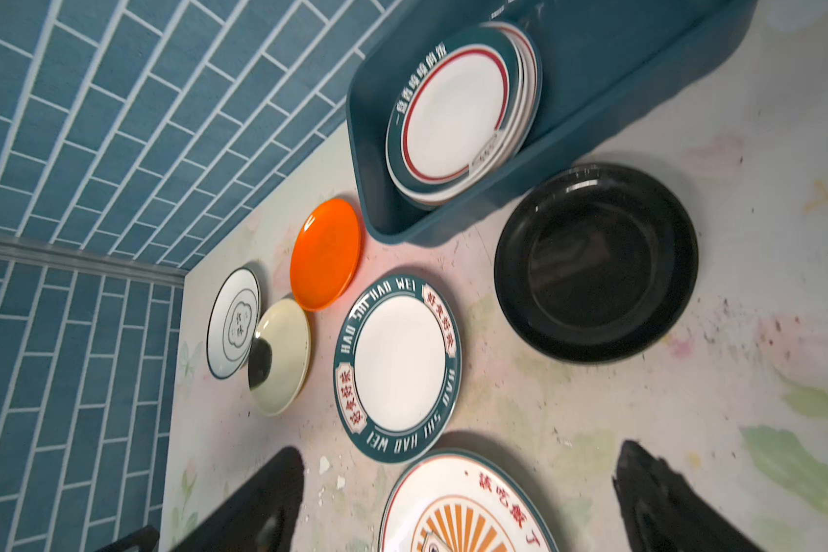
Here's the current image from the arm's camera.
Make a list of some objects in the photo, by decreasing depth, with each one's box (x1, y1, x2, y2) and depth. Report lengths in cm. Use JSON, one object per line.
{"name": "white plate with teal rim", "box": [206, 268, 261, 379], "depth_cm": 59.9}
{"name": "cream and black plate", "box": [248, 298, 311, 416], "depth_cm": 49.7}
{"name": "orange plate", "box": [290, 199, 362, 312], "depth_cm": 47.9}
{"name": "white plate with teal rim", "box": [386, 26, 522, 195], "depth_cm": 37.9}
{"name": "white plate with teal rim", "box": [333, 274, 462, 463], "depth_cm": 36.7}
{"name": "white plate with teal rim", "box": [378, 449, 558, 552], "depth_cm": 29.8}
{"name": "black plate", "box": [494, 164, 698, 363], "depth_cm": 26.5}

